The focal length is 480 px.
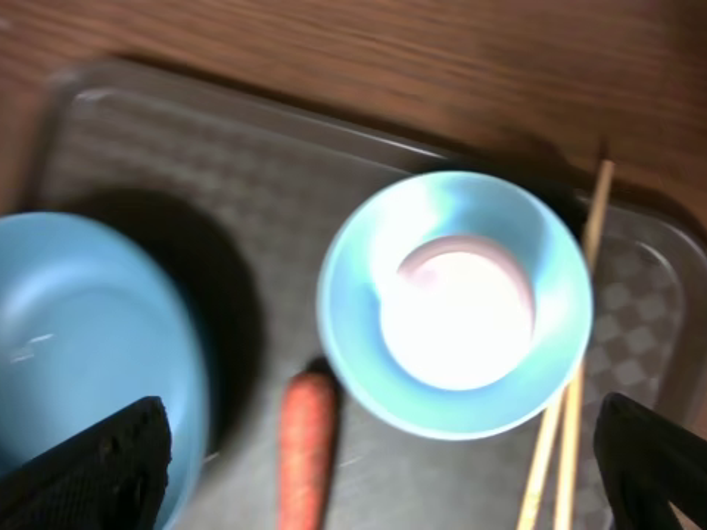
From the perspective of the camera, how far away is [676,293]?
236 mm

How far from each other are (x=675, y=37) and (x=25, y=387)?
17.21 inches

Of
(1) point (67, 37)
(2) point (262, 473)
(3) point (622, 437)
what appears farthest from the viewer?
(1) point (67, 37)

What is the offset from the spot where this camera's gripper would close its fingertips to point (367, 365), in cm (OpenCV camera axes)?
(0.4, 1.5, 13.9)

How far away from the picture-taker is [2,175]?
1.092ft

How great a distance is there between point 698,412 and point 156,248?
12.47 inches

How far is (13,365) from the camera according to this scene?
0.32 meters

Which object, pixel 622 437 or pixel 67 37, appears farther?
pixel 67 37

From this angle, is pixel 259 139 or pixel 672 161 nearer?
pixel 672 161

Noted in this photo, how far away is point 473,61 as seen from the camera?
0.27m

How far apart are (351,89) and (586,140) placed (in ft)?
0.44

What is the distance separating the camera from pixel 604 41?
25.0cm

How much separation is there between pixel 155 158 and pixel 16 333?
14.6 centimetres

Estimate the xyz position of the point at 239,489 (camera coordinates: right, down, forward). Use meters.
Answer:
(-0.068, 0.134, 0.286)

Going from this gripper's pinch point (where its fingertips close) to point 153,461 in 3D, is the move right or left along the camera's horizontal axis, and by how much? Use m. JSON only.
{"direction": "left", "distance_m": 0.041}

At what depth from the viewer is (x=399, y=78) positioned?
0.899ft

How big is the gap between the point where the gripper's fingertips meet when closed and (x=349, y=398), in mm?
182

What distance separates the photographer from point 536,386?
0.21 metres

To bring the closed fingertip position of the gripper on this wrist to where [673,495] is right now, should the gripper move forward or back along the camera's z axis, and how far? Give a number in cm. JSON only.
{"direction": "back", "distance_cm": 2.4}

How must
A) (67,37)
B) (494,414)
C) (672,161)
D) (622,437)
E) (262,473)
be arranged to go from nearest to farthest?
(622,437)
(494,414)
(672,161)
(262,473)
(67,37)

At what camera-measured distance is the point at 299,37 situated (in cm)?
28.8

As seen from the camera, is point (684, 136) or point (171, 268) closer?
point (684, 136)

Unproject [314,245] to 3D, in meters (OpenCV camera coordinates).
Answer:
(-0.022, -0.012, 0.278)

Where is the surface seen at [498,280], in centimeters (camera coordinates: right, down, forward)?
(5.3, 0.6, 17.4)

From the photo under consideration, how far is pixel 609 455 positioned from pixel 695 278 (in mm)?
191

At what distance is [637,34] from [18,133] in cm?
39.0

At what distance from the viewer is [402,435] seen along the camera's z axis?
265 millimetres
